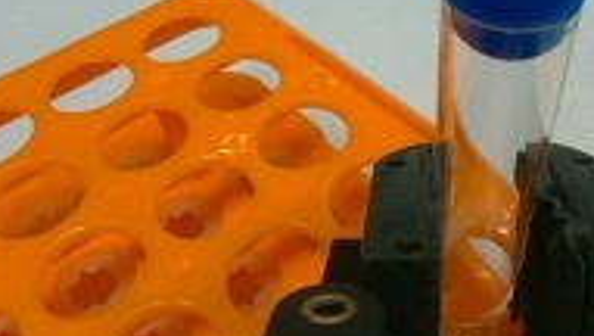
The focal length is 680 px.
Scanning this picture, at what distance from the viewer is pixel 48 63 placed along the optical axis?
6.34 inches

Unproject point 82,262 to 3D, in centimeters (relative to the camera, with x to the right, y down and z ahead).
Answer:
(-3.7, 1.7, 12.7)

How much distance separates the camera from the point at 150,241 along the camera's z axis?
0.410ft

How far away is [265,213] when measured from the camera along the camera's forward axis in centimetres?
12.5

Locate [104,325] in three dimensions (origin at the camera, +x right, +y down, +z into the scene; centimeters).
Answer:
(-3.0, 2.5, 11.6)

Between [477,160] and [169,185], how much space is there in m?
0.075

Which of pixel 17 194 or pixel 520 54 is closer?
pixel 520 54

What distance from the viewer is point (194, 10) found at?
0.169 m

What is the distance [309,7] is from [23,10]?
0.340 feet

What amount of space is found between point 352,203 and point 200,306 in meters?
0.033

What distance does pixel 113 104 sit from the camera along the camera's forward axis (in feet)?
0.492

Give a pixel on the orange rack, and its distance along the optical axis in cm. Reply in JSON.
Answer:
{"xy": [41, 259], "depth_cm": 12.6}

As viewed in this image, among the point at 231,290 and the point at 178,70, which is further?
the point at 178,70

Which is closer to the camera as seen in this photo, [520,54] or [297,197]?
[520,54]

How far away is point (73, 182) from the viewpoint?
0.139 metres

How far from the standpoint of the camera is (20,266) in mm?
126

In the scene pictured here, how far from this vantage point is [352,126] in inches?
5.36

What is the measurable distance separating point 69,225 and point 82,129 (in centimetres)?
2.5
